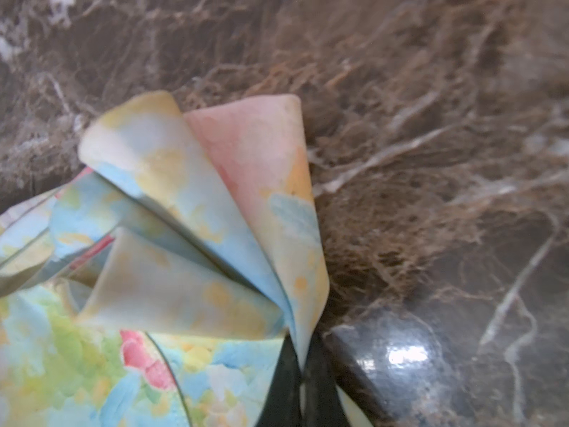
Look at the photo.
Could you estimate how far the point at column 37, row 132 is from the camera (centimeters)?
Around 12.5 centimeters
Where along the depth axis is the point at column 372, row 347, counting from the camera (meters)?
Around 0.097 meters
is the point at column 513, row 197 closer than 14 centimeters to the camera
Yes
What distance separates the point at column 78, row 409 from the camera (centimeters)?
Around 13.1 centimeters
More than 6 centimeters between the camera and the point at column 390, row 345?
Yes
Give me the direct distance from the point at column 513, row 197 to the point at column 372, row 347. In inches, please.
Around 2.9 inches
